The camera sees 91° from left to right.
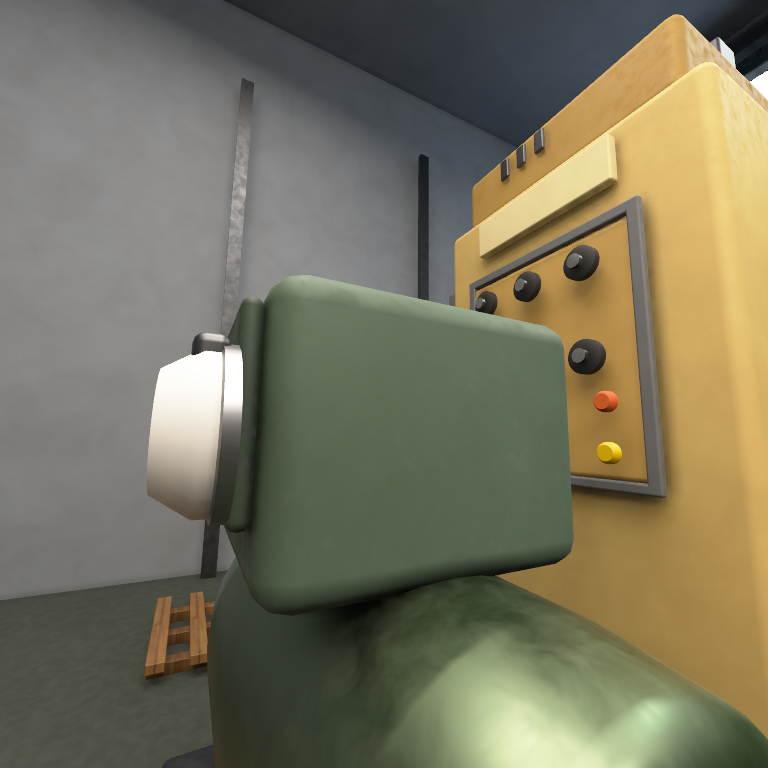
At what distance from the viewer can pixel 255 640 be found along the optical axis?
1.974 ft

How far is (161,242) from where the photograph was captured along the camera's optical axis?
286.1cm

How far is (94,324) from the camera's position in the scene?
2.608 meters

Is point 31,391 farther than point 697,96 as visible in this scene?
Yes

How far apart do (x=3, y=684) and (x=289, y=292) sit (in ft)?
7.108

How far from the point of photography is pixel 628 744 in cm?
27.9

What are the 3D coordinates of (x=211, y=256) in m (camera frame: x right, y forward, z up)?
(-1.385, 3.016, 1.024)

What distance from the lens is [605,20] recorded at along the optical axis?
3422mm

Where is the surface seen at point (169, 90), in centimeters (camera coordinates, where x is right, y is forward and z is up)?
(-172.4, 301.9, 235.9)

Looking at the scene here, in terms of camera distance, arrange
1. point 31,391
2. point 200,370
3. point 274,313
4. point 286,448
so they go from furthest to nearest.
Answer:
point 31,391 → point 274,313 → point 286,448 → point 200,370

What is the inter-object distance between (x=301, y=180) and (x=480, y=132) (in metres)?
2.594

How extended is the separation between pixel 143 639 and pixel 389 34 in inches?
198.72

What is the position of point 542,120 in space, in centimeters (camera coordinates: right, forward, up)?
(190.0, 450.1, 315.9)

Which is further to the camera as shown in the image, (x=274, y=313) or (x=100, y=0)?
(x=100, y=0)

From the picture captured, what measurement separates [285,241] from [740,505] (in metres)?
3.343

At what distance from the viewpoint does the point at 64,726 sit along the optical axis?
1.286 meters

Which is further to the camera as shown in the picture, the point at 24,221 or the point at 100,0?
the point at 100,0

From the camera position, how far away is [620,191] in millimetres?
1482

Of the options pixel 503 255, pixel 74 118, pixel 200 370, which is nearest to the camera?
pixel 200 370

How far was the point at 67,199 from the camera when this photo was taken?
262.2 centimetres

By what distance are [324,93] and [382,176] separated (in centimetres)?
92.5

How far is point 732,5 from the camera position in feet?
10.782

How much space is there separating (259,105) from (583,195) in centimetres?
313.7
